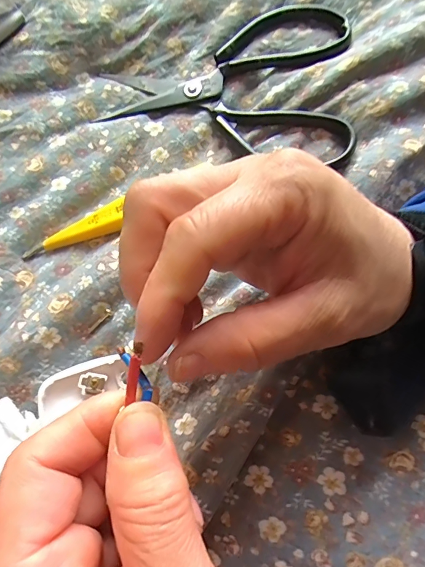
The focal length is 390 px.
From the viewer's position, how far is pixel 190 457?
0.597 feet

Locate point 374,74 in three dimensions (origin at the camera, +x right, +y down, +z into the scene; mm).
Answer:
(101, -131, 238)

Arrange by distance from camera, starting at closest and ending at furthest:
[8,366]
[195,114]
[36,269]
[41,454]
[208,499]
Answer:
[41,454]
[208,499]
[8,366]
[36,269]
[195,114]

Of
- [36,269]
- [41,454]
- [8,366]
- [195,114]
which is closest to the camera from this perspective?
[41,454]

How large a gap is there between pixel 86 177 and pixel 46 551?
0.668 ft

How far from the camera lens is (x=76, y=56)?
26.9cm

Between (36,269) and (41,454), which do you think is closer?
(41,454)

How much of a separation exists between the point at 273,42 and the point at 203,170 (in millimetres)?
185

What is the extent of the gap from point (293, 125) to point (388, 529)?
0.227m

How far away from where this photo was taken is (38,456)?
4.34 inches

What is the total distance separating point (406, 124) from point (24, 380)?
0.266 m

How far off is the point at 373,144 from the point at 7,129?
23.4 centimetres

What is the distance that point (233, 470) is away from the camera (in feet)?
0.579

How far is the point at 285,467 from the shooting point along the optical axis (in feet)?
0.603

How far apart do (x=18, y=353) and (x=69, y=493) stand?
0.391 ft

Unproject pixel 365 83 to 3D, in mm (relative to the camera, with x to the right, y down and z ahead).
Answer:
(95, -124, 237)

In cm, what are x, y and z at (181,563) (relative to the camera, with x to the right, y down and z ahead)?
(-0.8, 7.3, 10.1)

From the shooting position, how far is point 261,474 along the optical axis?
18.4 cm

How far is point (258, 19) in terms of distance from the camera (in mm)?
261

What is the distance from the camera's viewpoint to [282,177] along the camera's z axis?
12.0 centimetres

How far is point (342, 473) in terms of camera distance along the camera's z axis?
184 millimetres

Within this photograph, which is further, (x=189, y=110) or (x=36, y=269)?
(x=189, y=110)
